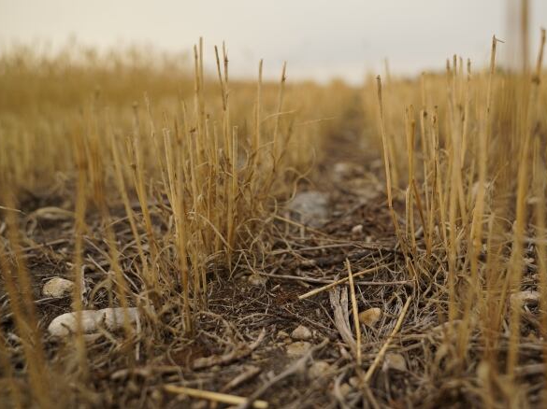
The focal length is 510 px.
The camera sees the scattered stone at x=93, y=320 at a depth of 48.8 centimetres.
